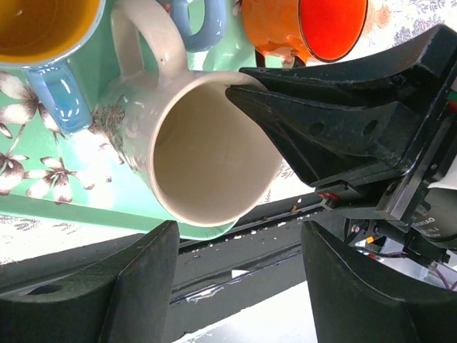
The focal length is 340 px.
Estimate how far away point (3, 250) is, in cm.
27.3
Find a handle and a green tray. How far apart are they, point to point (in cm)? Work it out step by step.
Handle: at (53, 81), depth ~ 16.4 cm
Green tray: at (17, 160), depth ~ 25.6 cm
Gap in the image plane ~ 8.6 cm
Depth gap = 25.6 - 16.4 = 9.2 cm
Straight-line distance = sqrt(gap in the image plane**2 + depth gap**2) = sqrt(8.6**2 + 9.2**2) = 12.6 cm
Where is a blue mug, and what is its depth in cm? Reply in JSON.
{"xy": [199, 41], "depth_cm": 24.6}
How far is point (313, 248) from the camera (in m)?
0.12
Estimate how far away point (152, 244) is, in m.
0.11
